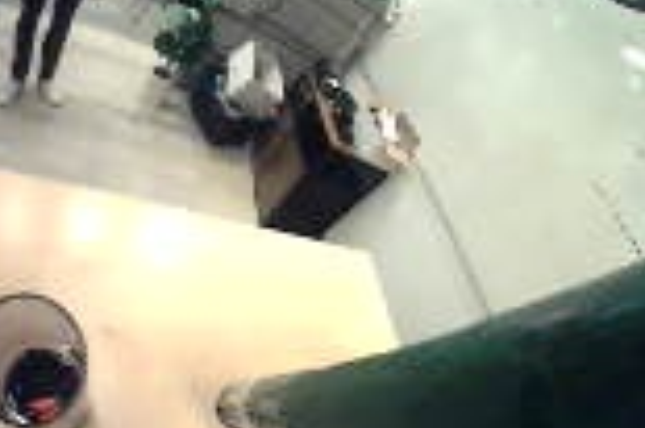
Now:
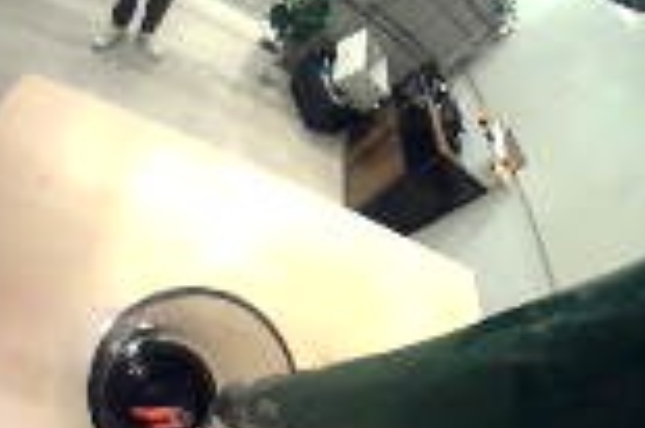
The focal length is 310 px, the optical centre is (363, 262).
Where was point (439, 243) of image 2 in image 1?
[349, 237]
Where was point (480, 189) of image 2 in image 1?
[381, 174]
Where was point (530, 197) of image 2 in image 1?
[430, 175]
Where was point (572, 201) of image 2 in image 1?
[466, 170]
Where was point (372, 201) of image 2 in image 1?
[280, 205]
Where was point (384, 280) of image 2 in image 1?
[260, 277]
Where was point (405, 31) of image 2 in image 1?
[293, 34]
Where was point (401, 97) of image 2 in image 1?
[297, 99]
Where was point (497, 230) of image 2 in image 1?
[401, 212]
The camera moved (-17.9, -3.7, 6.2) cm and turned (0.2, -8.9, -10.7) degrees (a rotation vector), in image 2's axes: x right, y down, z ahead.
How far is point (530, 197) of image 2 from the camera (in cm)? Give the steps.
In image 1: (430, 175)
Lens distortion: too large to triangulate
Estimated depth: about 139.6 cm
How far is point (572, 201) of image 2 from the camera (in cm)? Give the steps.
In image 1: (466, 170)
Lens distortion: too large to triangulate
Estimated depth: about 123.1 cm
